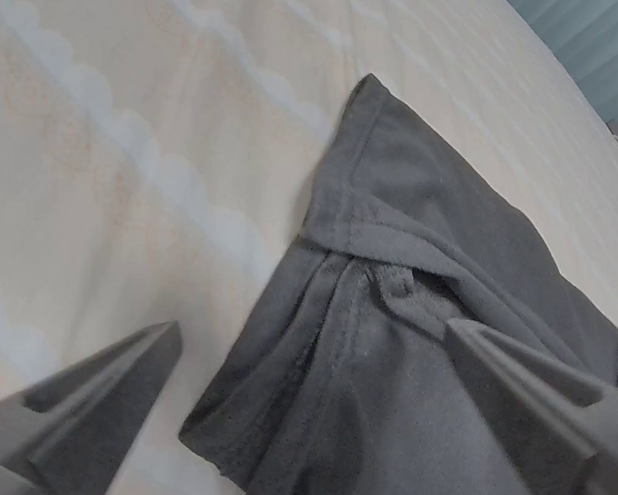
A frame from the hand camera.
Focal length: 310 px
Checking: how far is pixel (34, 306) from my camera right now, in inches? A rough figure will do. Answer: 3 inches
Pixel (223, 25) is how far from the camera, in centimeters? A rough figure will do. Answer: 13 centimeters
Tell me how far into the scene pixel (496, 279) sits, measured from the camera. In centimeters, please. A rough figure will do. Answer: 17 centimeters
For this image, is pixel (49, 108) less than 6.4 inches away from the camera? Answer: yes
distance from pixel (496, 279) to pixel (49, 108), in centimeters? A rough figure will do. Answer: 23 centimeters
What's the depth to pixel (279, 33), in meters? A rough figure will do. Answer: 0.15 meters
